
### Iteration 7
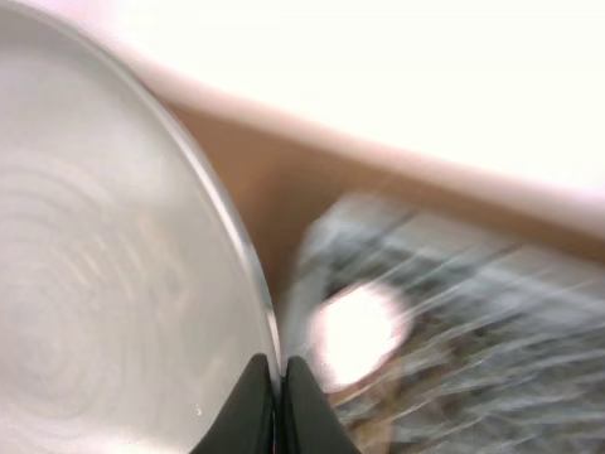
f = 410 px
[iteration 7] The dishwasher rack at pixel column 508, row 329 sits 17.7 in from the camera.
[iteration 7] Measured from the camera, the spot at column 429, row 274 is 16.9 in away.

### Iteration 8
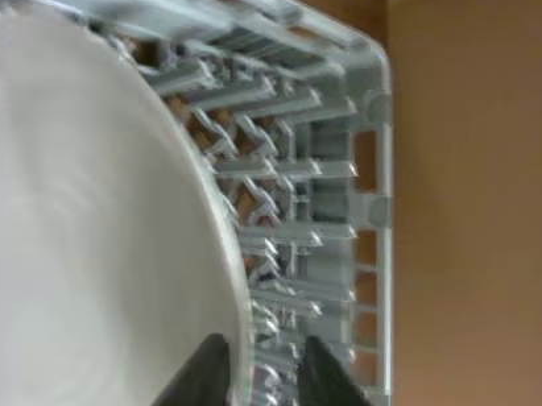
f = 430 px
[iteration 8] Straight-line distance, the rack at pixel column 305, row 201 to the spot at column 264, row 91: 6.5 in.
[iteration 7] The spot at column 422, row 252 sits 15.8 in from the camera.
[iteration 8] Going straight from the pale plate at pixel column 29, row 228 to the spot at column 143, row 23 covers 7.1 in.
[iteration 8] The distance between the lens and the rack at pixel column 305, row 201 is 16.9 in.
